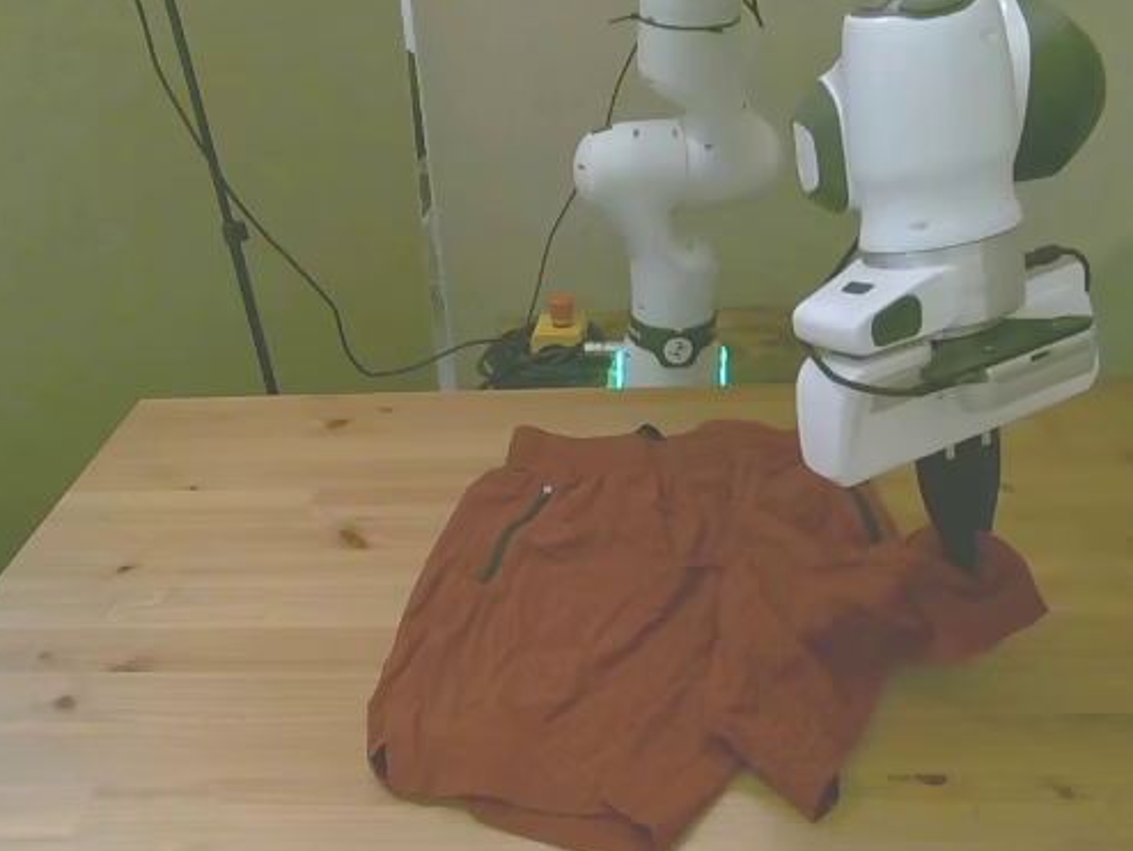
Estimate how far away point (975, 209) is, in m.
0.48
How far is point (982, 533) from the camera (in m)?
0.58
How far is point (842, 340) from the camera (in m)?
0.49
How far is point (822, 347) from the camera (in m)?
0.51
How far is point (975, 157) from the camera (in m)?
0.47
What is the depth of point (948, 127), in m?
0.46
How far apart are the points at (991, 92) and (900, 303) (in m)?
0.11
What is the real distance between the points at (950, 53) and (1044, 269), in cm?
16.6
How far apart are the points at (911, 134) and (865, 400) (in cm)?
14.3
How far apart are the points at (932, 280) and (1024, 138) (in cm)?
13.5
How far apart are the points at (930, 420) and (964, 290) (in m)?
0.08
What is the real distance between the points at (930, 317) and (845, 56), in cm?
14.9
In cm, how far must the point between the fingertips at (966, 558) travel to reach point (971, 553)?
1.6
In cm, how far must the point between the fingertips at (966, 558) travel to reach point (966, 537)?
2.7
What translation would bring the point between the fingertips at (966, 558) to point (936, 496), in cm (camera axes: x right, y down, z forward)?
-3.0, -4.2, -2.3
